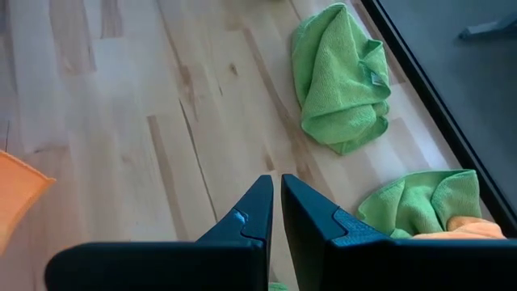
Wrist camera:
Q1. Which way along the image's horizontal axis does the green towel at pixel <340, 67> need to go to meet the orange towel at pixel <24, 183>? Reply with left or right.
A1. left

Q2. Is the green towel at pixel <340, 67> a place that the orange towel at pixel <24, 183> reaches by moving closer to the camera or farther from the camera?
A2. farther

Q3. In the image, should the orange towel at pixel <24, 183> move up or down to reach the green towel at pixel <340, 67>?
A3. up

